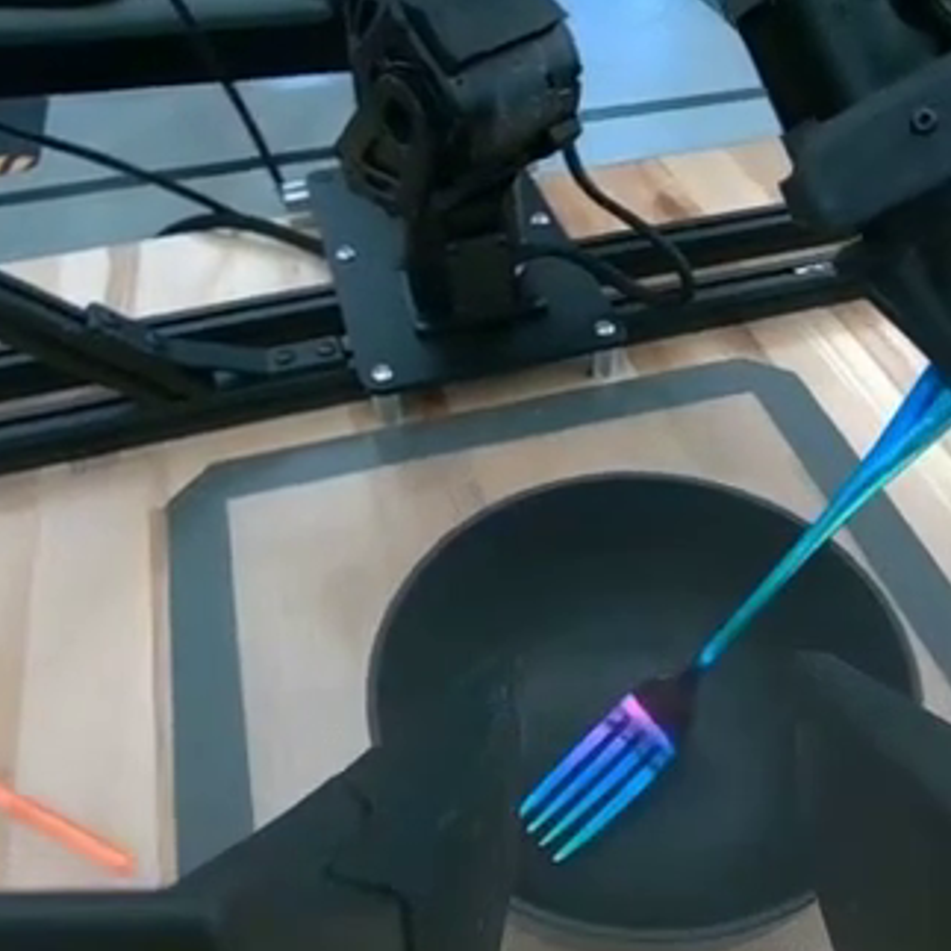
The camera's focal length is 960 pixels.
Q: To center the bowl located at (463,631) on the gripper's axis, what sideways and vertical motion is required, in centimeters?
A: In the gripper's frame, pointing the fingers straight at the bowl located at (463,631) calls for a shift of 4.5 centimeters to the left and 7.9 centimeters down.
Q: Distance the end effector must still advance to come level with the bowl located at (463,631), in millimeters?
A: In the pointing direction, the distance still to close between the jaws and the bowl located at (463,631) is 173 millimeters.
